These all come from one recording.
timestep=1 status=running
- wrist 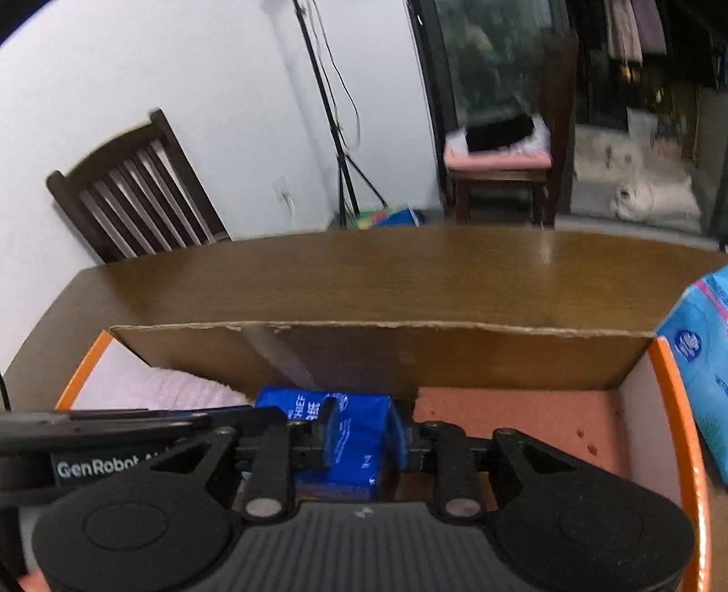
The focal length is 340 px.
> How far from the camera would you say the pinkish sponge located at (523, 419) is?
~12.9 cm
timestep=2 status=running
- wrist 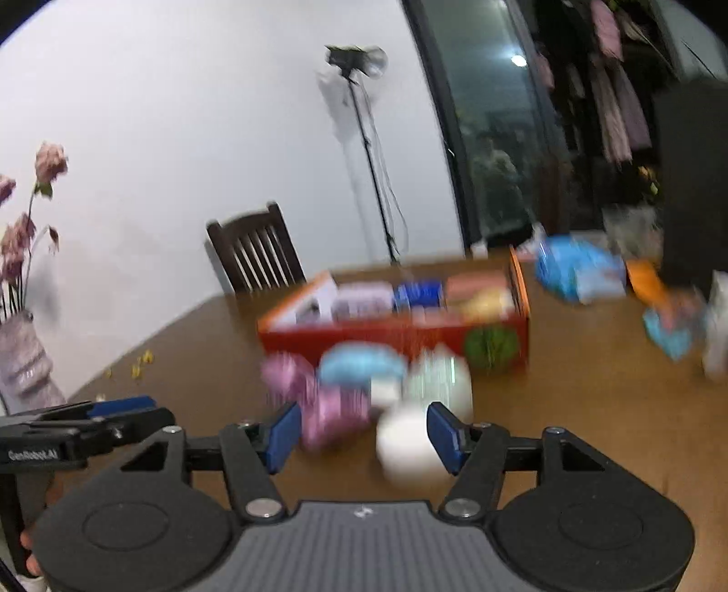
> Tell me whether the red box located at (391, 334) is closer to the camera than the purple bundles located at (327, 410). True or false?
false
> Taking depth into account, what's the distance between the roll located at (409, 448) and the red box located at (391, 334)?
~14.7 cm
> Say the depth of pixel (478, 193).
~184.7 cm
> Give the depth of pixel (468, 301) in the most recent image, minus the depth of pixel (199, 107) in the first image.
-35.8 cm
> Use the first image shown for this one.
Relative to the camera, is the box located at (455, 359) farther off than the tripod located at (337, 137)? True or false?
false
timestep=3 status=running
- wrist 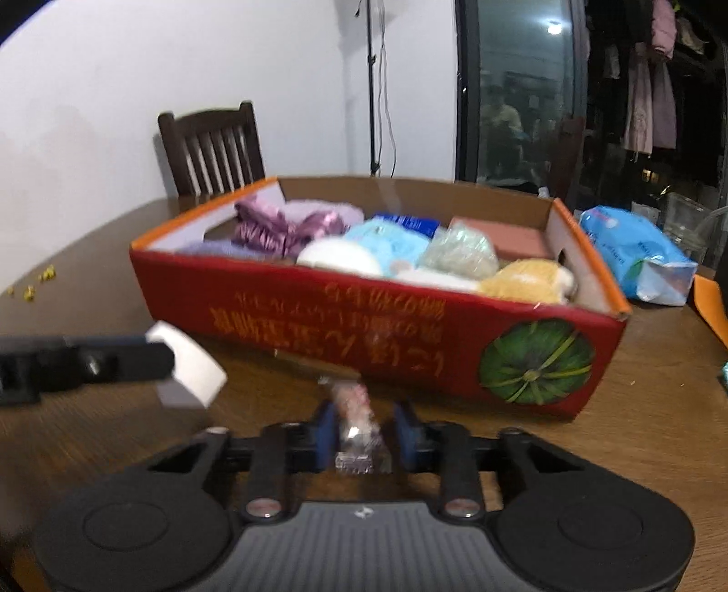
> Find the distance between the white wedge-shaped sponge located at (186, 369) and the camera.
~13.1 cm
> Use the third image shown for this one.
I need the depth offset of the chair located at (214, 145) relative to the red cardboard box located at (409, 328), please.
~66.4 cm
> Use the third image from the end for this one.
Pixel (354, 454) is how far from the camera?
~13.2 cm
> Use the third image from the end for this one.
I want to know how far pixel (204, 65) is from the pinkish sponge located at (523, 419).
~127.7 cm
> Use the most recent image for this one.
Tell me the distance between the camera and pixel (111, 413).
~17.4 cm
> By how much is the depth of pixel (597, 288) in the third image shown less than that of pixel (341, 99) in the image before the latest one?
152.4 cm
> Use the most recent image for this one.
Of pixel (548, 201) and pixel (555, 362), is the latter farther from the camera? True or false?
false
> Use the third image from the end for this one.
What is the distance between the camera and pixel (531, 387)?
~13.7 cm
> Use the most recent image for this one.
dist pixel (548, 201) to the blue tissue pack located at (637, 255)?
~10.8 cm
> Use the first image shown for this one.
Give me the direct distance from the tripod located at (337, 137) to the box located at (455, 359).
~140.3 cm
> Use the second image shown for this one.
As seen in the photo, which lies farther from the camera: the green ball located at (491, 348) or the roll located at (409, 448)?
the green ball
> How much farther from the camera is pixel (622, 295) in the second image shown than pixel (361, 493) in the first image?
27.9 cm
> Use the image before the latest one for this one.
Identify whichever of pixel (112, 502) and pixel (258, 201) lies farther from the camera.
pixel (258, 201)
